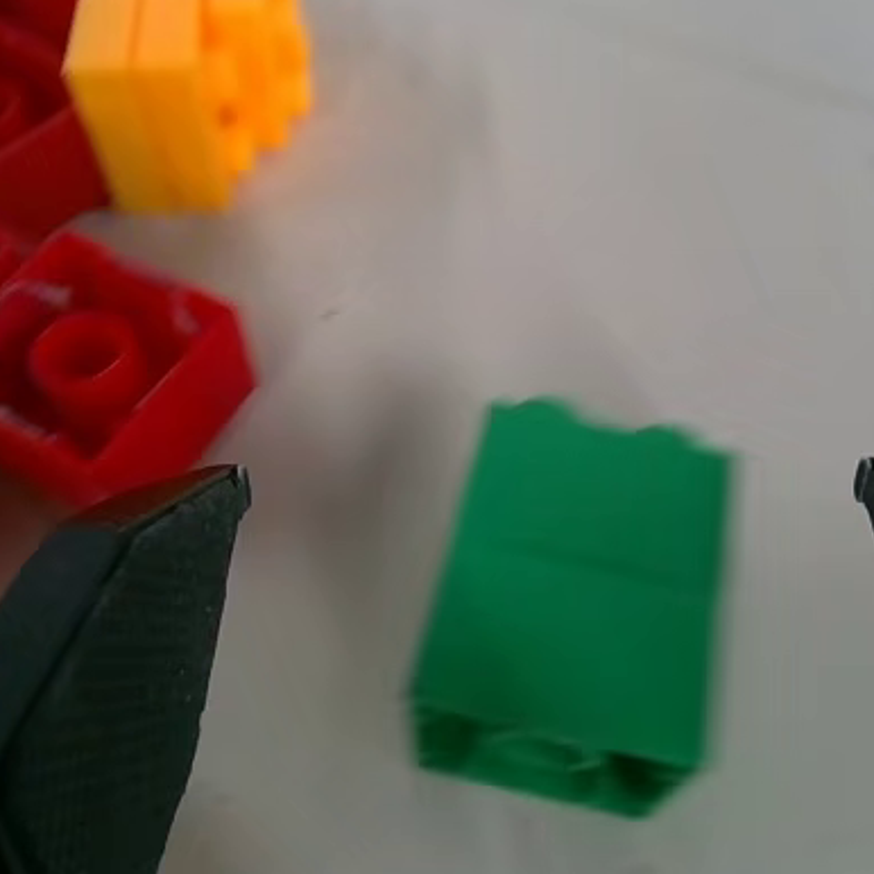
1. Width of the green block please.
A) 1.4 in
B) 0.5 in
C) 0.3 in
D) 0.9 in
A) 1.4 in
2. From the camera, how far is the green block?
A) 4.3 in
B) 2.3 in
A) 4.3 in
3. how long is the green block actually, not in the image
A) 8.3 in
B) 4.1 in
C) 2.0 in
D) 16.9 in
C) 2.0 in
